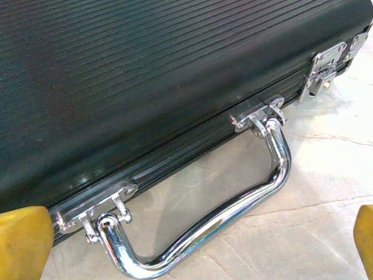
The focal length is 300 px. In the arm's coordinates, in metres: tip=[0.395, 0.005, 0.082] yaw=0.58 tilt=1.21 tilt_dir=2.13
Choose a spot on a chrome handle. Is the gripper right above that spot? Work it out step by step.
Chrome handle: pixel (218, 219)
Where the gripper would land: (195, 279)
Error right in the image ≈ 0.010 m
Error up in the image ≈ 0.023 m
Image right, in the arm's axes = (cos(yaw), sin(yaw)) = (cos(0.58), sin(0.58)) = (0.836, 0.548)
Image up, in the arm's axes = (-sin(yaw), cos(yaw)) = (-0.548, 0.836)
Move = error right × image right + error up × image up = 0.010 × (0.836, 0.548) + 0.023 × (-0.548, 0.836) = (-0.004, 0.025) m
Goal = tip + move = (0.395, 0.005) + (-0.004, 0.025) = (0.391, 0.030) m
Length of the move = √((-0.004)² + 0.025²) = 0.025 m
Lined up (within 0.02 m)? 0.025 ≥ 0.02, so no
